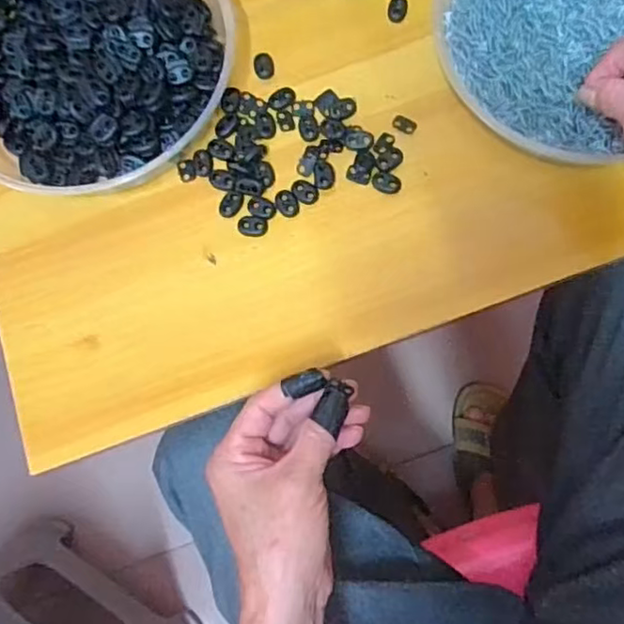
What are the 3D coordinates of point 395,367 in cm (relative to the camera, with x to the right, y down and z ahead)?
(12.1, 8.1, 89.4)

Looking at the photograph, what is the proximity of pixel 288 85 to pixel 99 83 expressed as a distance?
0.143 metres

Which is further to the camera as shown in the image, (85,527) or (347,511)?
(85,527)

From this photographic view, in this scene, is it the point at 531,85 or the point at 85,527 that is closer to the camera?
the point at 531,85

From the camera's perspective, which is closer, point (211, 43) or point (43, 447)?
point (43, 447)

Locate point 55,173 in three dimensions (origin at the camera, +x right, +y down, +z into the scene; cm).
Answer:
(-19.6, -10.7, 48.1)

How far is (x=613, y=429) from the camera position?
48.1 cm

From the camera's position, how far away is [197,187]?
1.557ft

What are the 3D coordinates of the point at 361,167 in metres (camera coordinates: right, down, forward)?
(0.037, -0.109, 0.462)

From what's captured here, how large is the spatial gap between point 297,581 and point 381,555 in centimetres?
17.9

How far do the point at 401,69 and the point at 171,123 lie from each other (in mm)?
183

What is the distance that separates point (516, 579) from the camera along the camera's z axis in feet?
1.826

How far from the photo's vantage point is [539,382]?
0.570 metres

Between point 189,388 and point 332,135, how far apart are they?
218 millimetres

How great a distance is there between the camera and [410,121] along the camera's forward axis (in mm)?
467

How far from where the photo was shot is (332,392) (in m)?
0.378

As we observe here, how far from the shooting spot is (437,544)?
0.619 meters

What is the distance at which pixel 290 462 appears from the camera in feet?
1.171

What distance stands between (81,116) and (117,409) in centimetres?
21.9

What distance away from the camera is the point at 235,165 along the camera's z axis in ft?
1.551

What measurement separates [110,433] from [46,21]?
32.5 centimetres

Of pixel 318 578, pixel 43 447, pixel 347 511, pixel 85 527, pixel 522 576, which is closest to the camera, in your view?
pixel 318 578

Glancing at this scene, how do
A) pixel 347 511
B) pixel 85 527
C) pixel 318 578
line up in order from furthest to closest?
pixel 85 527
pixel 347 511
pixel 318 578
